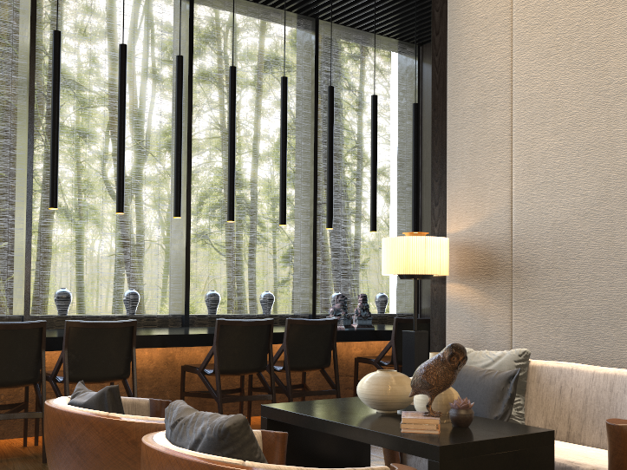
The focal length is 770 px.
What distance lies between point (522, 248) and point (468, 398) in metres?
0.98

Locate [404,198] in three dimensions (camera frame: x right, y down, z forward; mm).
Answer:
(1077, -433, 9216)

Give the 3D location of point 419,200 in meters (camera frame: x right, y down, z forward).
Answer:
(1.23, -0.40, 9.07)

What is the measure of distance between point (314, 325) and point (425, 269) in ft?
5.15

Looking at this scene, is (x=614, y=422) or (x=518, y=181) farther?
(x=518, y=181)

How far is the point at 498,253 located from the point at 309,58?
467cm

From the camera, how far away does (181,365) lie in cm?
546

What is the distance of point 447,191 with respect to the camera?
4602 millimetres

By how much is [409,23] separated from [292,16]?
1281 mm

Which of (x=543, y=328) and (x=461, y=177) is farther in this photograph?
(x=461, y=177)

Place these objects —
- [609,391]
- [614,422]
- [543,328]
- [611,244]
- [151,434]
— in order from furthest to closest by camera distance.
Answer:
[543,328] > [611,244] > [609,391] > [614,422] > [151,434]

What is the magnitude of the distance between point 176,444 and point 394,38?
761 centimetres

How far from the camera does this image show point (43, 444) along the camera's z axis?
170 inches

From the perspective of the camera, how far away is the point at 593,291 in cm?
378

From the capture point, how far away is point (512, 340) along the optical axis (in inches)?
163

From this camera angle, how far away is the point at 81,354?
4.59m

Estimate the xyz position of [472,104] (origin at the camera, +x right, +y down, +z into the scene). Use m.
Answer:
(0.90, -0.74, 4.48)

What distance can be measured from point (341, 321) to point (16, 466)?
2.99 m

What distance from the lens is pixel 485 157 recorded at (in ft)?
14.4

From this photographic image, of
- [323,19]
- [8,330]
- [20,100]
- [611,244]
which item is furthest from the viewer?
[323,19]

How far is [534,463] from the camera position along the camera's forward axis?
2.68 meters

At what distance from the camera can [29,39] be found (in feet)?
21.2

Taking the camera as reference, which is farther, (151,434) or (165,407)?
(165,407)
